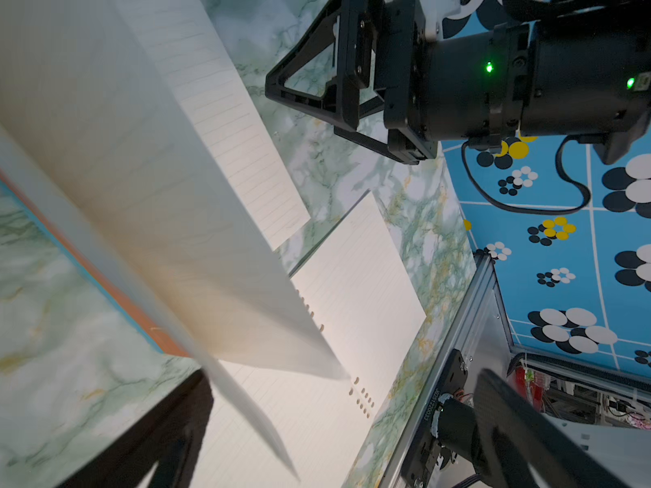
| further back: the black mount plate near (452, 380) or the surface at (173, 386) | the black mount plate near (452, 380) |
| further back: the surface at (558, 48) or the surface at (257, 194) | the surface at (257, 194) |
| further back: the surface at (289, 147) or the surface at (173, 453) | the surface at (289, 147) |
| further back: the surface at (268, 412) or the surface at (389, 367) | the surface at (389, 367) |
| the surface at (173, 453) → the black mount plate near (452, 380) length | 489 mm |
